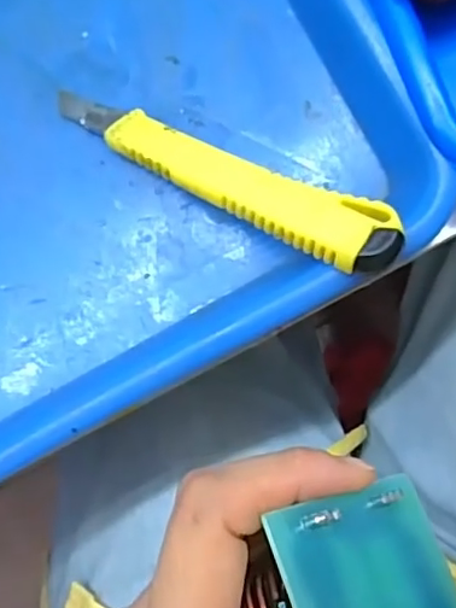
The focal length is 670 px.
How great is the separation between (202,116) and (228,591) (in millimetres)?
182

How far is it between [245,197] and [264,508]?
0.403 feet

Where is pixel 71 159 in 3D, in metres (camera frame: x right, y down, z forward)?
(-0.059, -0.054, 0.263)

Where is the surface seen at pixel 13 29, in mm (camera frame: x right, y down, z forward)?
(-82, -105, 271)

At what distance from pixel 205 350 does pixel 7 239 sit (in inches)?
3.67

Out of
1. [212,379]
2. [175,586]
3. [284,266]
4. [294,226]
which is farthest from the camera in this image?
[212,379]

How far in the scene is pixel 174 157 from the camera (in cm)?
24.1

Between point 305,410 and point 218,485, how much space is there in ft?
0.915

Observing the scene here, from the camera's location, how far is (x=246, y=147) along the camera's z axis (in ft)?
0.847

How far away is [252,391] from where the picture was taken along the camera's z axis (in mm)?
388

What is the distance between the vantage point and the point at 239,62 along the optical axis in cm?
26.2

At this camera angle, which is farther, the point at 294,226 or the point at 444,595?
the point at 294,226

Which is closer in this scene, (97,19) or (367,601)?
(367,601)

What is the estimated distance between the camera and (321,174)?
0.836ft

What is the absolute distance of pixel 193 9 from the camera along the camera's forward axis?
0.265 m

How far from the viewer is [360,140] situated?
0.253 meters

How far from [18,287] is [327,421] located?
226 millimetres

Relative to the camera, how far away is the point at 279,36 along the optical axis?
26.1 centimetres

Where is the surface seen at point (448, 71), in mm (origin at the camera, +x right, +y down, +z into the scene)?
(80, -84, 246)

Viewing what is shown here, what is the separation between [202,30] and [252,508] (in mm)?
195

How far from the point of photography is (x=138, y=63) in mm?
265

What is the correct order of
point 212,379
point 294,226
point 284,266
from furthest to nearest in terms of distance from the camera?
point 212,379, point 284,266, point 294,226

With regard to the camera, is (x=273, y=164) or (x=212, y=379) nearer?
(x=273, y=164)
